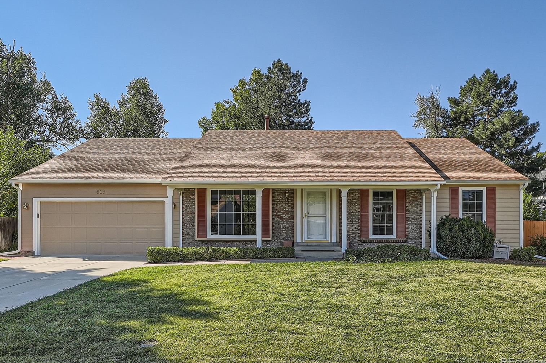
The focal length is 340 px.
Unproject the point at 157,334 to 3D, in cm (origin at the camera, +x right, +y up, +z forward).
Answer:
(-148, -197, 438)

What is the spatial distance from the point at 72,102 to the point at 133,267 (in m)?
23.2

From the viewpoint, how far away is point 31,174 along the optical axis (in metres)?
12.0

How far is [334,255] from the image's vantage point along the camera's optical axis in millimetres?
10952

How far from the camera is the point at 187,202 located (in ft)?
39.5

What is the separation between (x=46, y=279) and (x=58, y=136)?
22.9 meters

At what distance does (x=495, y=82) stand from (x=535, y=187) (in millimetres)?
7660

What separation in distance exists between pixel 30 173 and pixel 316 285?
36.9 ft

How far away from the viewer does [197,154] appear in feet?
42.9

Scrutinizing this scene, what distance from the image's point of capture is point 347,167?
39.0ft

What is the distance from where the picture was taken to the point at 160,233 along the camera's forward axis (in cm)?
1198

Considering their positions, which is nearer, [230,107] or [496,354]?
[496,354]

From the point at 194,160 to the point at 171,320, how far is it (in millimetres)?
8168

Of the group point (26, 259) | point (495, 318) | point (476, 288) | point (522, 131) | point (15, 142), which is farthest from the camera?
point (522, 131)

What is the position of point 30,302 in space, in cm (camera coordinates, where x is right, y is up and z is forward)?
(-437, -217, 609)

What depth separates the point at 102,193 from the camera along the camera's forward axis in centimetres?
1202

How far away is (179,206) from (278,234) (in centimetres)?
363

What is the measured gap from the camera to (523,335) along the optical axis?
4.39 meters

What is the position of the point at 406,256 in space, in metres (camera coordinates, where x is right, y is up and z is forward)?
(3.74, -2.10, 9.57)

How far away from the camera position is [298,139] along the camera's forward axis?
14762mm

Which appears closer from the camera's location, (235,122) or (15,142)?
(15,142)

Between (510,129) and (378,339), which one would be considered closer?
(378,339)

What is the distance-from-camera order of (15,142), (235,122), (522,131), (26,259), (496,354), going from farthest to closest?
(235,122), (522,131), (15,142), (26,259), (496,354)
